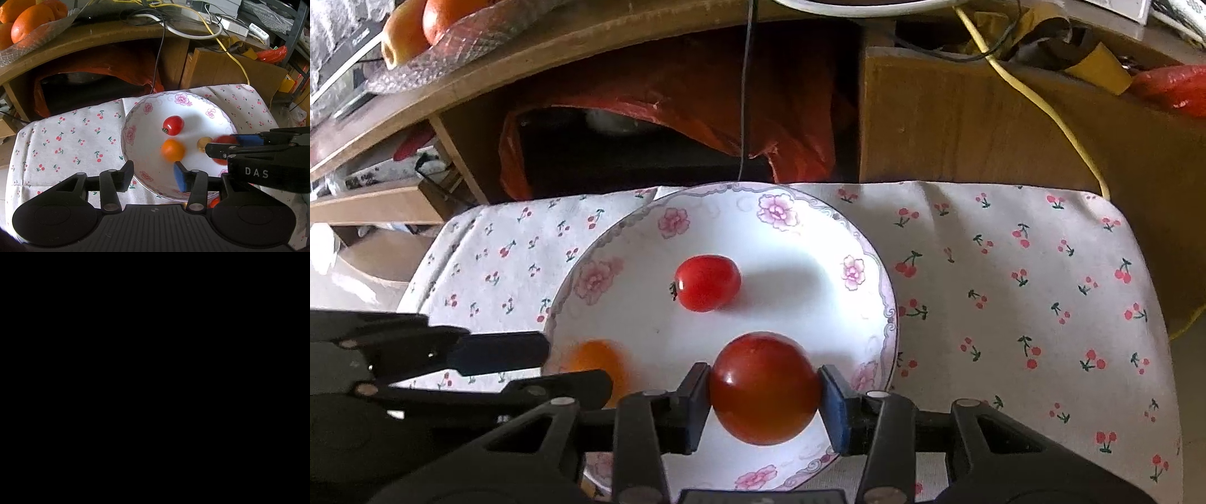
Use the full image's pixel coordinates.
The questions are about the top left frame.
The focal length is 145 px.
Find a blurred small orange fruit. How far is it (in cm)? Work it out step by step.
Position in the image: (172, 150)
Endpoints: (161, 146), (184, 156)
Size in pixels = √((184 − 161)² + (156 − 146)²) = 25 px
True size ≈ 3.6 cm
Depth = focal length × true size ÷ size in pixels = 145 × 3.6 ÷ 25 = 20.9 cm
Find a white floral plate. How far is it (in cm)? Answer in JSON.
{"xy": [147, 116], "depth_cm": 23.2}
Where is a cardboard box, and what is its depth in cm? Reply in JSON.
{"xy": [222, 68], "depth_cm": 27.8}
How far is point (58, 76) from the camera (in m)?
0.269
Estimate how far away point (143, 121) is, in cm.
22.6
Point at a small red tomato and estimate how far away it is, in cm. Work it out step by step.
Position in the image: (173, 125)
Endpoints: (168, 135), (178, 116)
Size in pixels = √((178 − 168)² + (135 − 116)²) = 21 px
True size ≈ 3.2 cm
Depth = focal length × true size ÷ size in pixels = 145 × 3.2 ÷ 21 = 22.1 cm
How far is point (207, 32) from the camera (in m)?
0.245
